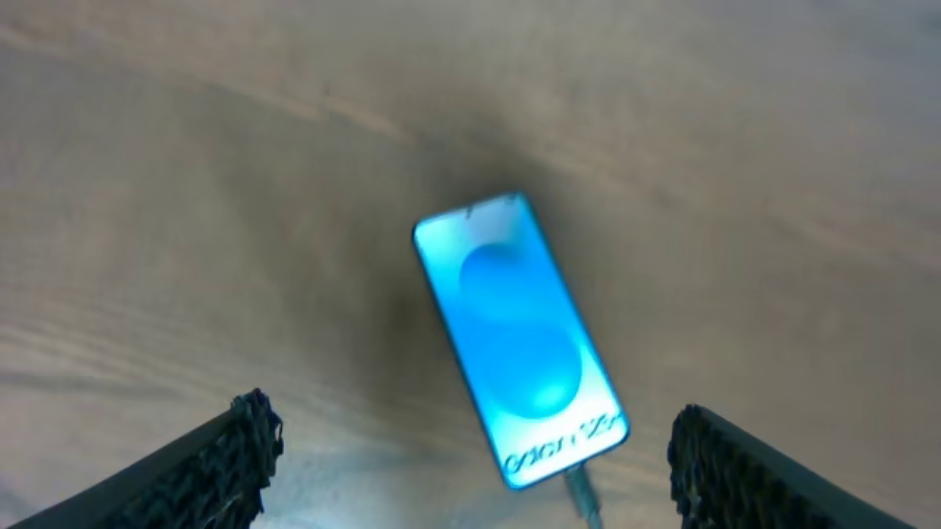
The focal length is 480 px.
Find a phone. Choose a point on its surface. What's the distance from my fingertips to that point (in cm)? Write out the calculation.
Where the fingertips would meet: at (469, 433), depth ~ 9.5 cm
Phone: at (553, 418), depth ~ 25.5 cm
Forward = object depth - fingertip depth = 25.5 - 9.5 = 16.0 cm
Right of the fingertips ~ 4.3 cm
Down from the fingertips ~ 4.8 cm
Distance = sqrt(forward**2 + right**2 + down**2) = sqrt(16.0**2 + 4.3**2 + 4.8**2) = 17.2 cm
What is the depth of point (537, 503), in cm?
24.8
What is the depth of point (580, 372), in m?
0.26
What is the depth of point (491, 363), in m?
0.26
